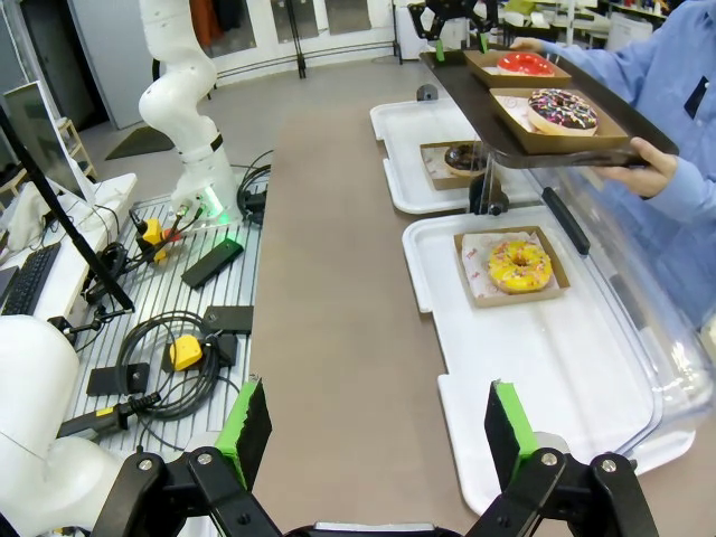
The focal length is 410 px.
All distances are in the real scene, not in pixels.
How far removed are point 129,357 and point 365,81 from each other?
142.58 inches

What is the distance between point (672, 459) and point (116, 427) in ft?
2.72

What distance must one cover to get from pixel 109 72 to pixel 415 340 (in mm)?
4458

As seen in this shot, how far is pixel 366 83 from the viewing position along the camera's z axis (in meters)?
3.61

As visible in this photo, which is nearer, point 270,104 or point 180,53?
point 180,53

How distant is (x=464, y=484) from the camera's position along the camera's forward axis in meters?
0.37

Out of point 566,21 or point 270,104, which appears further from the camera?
point 270,104

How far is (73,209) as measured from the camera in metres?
1.00

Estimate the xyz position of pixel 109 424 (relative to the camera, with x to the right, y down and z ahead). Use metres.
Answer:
(-0.441, 0.259, 0.588)

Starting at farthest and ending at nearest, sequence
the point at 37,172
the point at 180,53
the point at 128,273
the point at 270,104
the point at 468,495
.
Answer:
the point at 270,104 → the point at 128,273 → the point at 180,53 → the point at 37,172 → the point at 468,495

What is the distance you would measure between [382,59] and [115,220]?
3971 millimetres

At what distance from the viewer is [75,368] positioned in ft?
1.05

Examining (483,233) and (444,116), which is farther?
(444,116)

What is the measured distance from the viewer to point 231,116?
3438 millimetres

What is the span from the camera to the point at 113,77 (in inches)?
132.02

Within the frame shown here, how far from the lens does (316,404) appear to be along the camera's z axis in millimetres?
479

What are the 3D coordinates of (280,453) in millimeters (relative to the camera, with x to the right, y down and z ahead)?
(-92, 206, 440)

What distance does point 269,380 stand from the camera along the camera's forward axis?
0.51 m

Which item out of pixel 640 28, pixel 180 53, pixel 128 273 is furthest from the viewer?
pixel 640 28

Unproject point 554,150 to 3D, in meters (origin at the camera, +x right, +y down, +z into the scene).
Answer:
(0.225, -0.146, 0.414)

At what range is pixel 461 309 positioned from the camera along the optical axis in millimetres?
541

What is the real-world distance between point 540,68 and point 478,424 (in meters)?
0.53

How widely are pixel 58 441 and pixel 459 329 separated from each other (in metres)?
0.52
